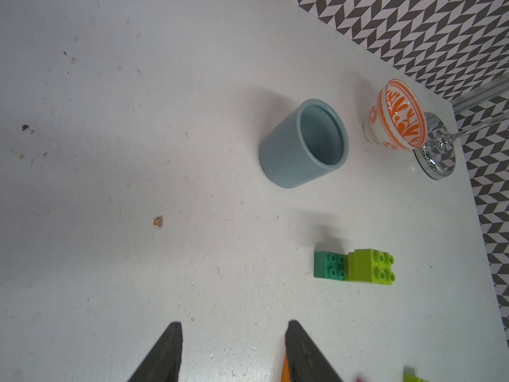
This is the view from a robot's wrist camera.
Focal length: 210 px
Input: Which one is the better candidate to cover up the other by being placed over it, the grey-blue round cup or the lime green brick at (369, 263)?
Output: the grey-blue round cup
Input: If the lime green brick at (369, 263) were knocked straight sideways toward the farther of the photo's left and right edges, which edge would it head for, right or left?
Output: left
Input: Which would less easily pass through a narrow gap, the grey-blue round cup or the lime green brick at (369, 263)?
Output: the grey-blue round cup
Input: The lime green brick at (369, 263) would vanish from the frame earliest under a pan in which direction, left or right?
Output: left
